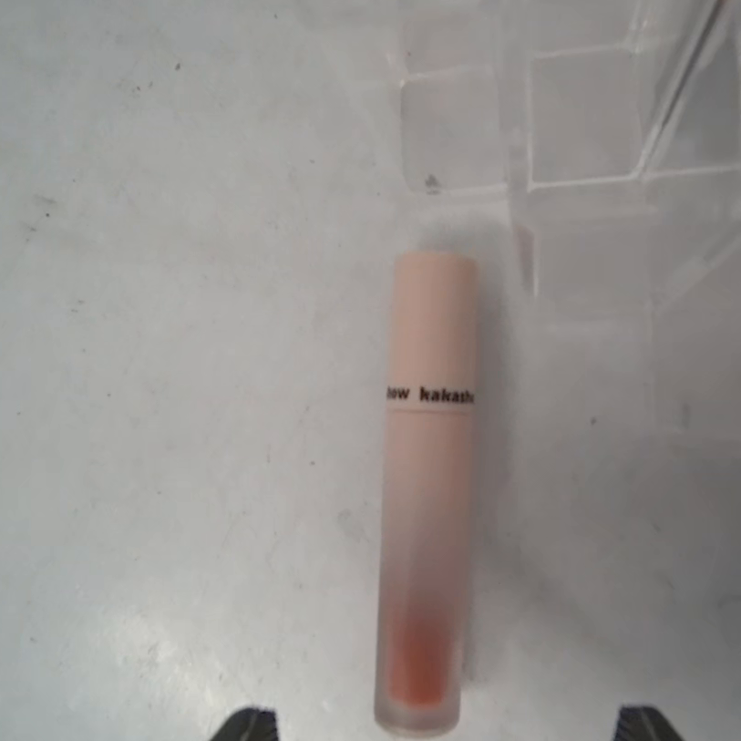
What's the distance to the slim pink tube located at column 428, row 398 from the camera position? 12.4 centimetres
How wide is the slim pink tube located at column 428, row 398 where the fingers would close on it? 1.8 centimetres
